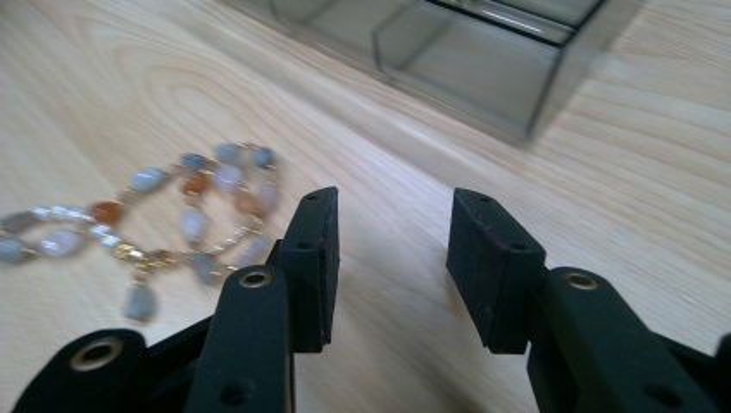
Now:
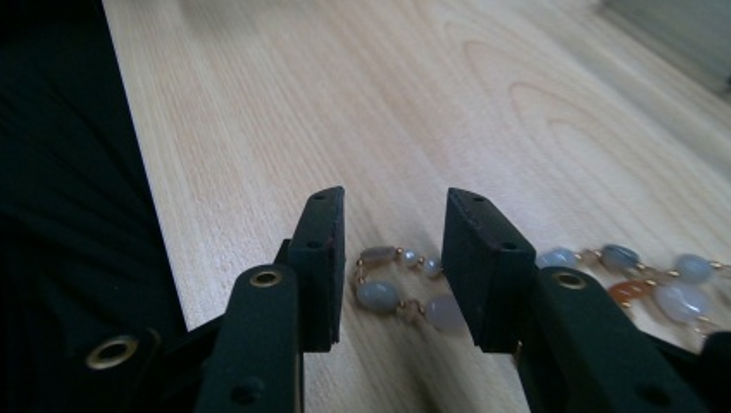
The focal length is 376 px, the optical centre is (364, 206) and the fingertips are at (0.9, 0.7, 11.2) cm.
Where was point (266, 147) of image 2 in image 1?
out of view
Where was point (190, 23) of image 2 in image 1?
out of view
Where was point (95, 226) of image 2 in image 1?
out of view
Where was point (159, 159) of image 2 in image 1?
out of view
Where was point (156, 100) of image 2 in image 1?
out of view
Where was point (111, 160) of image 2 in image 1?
out of view
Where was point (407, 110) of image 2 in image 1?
[63, 114]
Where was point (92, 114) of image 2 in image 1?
out of view
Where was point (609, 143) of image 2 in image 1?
[211, 90]
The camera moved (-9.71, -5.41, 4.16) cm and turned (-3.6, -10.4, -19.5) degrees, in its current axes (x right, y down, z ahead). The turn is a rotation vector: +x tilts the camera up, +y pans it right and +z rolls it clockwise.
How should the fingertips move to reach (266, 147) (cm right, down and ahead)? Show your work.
In image 1: out of view, so can't triangulate
Depth ~ 14.0 cm
Right of the camera = (x - centre x) * depth / focal length = (266 - 364) * 14.0 / 376 = -3.6 cm
Down from the camera = (y - centre y) * depth / focal length = (147 - 206) * 14.0 / 376 = -2.2 cm
Offset = (right, down, depth) - fingertips = (-3.6, -2.2, 14.0) - (0.9, 0.7, 11.2) = (-4.5, -2.9, 2.8) cm
Between the fingers? no
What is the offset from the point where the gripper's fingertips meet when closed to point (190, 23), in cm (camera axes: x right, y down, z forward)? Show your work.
In image 1: out of view, so can't triangulate
Depth ~ 18.4 cm
Right of the camera ~ -8.6 cm
Down from the camera ~ -9.1 cm
Offset = (right, down, depth) - fingertips = (-8.6, -9.1, 18.4) - (0.9, 0.7, 11.2) = (-9.5, -9.8, 7.2) cm
Between the fingers? no
